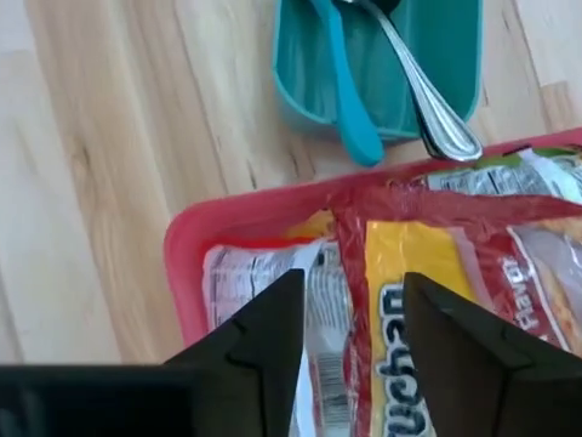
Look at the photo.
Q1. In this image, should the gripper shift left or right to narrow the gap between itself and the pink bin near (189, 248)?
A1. left

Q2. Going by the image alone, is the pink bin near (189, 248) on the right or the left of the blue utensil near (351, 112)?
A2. left

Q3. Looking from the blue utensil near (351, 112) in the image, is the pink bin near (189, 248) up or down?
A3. down

